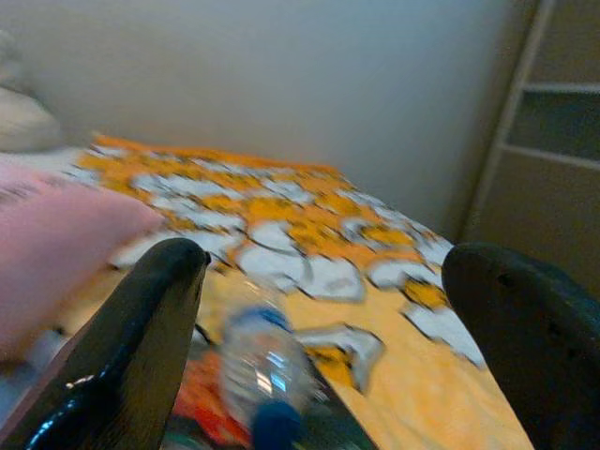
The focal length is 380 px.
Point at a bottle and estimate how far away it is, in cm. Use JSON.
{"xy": [267, 383], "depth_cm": 23.9}
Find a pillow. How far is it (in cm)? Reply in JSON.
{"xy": [63, 225], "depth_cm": 30.1}
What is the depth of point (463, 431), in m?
0.318
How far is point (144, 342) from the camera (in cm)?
6.1
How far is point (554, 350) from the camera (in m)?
0.066
